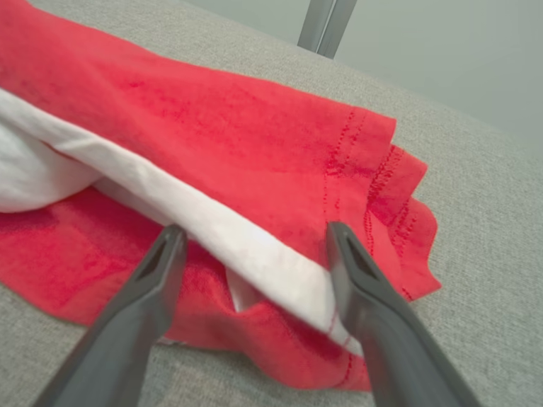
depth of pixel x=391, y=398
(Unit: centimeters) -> 7
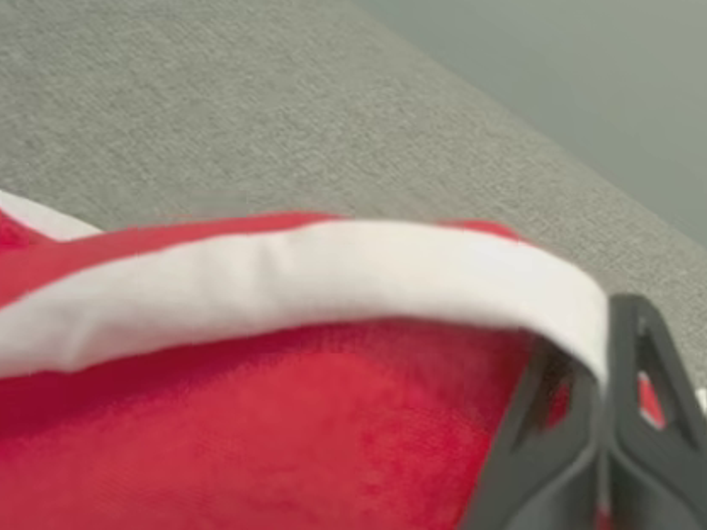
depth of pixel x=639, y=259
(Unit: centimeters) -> 28
